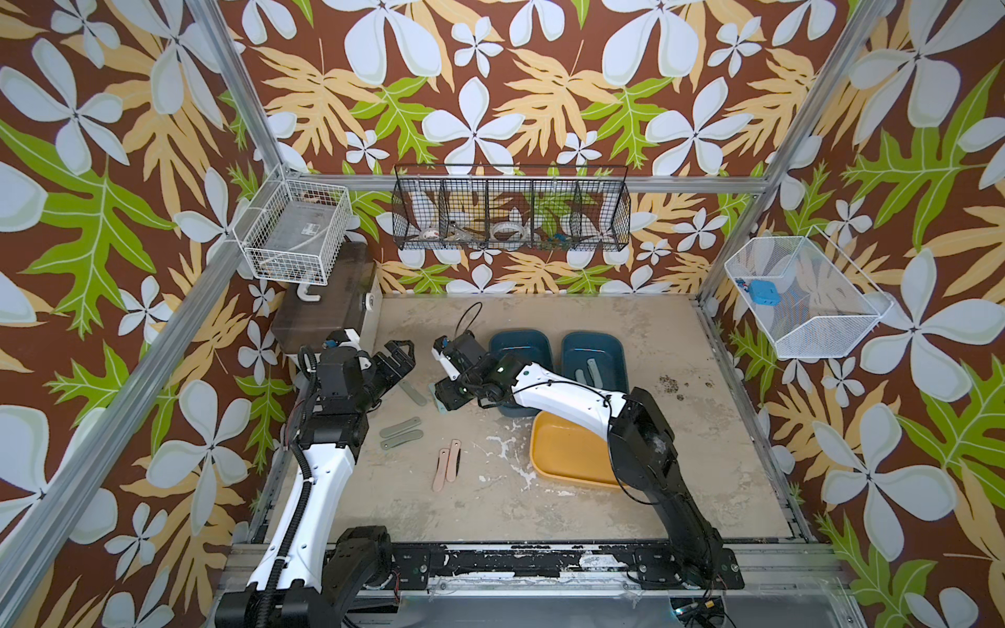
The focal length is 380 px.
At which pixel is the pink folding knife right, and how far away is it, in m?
(453, 464), 0.887 m
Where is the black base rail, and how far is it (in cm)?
(536, 565), 76.2 cm
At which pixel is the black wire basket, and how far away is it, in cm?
(422, 220), 101.9 cm
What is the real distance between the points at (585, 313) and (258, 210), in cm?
88.9
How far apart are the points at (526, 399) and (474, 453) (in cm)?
35.0
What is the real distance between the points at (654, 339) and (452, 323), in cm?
60.5
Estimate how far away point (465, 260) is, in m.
1.165
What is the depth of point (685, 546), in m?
0.632
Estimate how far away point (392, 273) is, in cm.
120.7
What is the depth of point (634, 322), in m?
1.166
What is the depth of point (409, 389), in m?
1.017
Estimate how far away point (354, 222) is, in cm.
105.6
